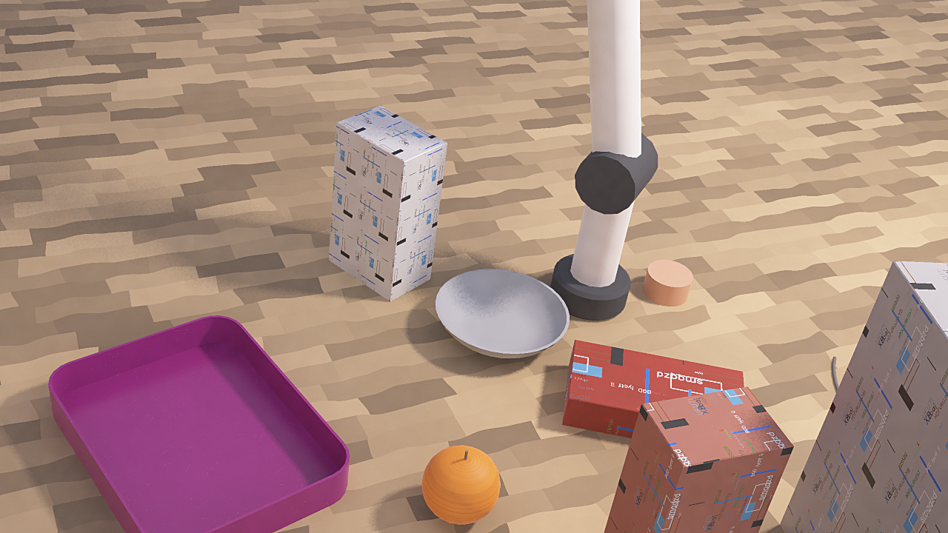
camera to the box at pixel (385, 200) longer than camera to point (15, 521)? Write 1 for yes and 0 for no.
1
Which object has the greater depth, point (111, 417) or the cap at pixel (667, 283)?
the cap at pixel (667, 283)
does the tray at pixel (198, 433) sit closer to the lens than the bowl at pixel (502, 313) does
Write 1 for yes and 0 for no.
1
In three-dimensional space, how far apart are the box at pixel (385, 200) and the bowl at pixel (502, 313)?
17.8 cm
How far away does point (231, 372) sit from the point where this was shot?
104.9 cm
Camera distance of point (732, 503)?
83.2 cm
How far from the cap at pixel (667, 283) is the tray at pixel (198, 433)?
53.4 cm
